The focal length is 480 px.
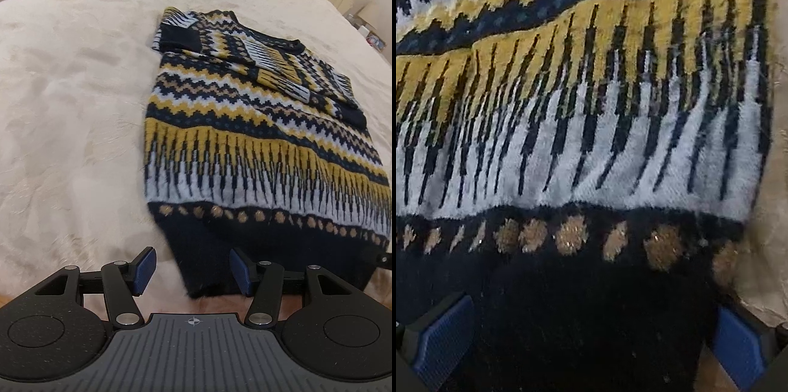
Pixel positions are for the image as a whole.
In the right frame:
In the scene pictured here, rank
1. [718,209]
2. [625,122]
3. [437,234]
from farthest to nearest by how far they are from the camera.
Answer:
[437,234], [625,122], [718,209]

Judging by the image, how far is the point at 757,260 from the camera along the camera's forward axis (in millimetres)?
144

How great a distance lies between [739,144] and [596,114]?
5.3cm

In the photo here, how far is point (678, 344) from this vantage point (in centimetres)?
13.8

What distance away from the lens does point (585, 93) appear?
6.81 inches

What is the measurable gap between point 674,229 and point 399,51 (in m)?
0.19

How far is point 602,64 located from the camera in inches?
6.86

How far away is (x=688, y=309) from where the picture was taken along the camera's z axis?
137mm

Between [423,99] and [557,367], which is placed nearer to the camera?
[557,367]

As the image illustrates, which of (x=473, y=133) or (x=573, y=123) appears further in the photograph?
(x=473, y=133)

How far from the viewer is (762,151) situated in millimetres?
137

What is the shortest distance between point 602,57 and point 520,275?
85mm

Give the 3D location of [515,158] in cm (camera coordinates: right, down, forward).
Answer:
(-2.9, -1.4, 17.9)

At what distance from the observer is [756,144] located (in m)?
0.14

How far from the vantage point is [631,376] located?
0.14 metres

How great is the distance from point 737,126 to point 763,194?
0.03 metres

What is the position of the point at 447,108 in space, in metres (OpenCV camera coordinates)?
(-0.068, -0.041, 0.216)
